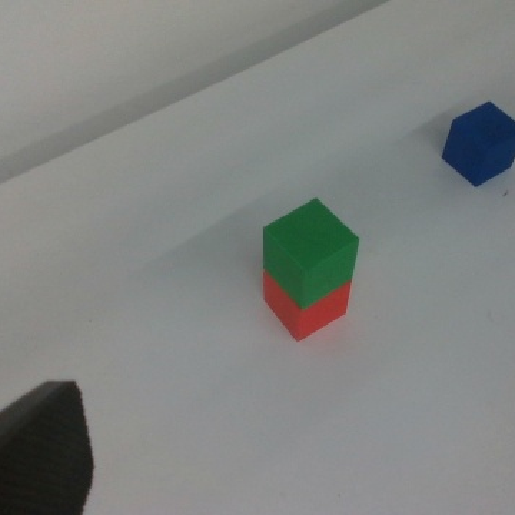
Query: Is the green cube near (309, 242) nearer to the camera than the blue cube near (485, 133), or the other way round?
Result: green cube
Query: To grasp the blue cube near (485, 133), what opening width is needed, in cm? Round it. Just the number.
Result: 7
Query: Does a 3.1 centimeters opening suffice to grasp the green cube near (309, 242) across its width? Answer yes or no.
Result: No.
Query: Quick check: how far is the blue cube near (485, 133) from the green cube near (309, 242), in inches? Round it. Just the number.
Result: 10
